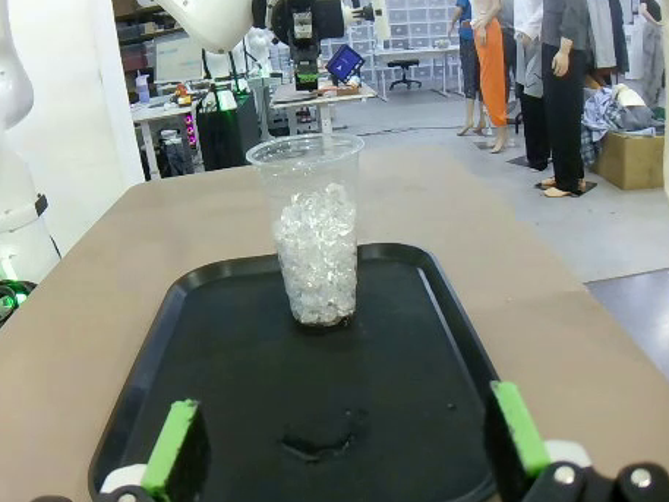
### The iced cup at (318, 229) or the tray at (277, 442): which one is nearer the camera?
The tray

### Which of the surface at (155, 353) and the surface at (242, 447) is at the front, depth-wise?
The surface at (242, 447)

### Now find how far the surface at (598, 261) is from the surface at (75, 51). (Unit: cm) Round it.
238 centimetres

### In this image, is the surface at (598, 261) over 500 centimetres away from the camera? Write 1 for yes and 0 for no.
0

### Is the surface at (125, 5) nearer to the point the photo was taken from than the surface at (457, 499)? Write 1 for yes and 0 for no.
0

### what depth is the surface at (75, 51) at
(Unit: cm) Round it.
166 centimetres

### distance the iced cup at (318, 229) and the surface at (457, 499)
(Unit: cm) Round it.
21 centimetres

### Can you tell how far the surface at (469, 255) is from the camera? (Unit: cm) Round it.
51 centimetres

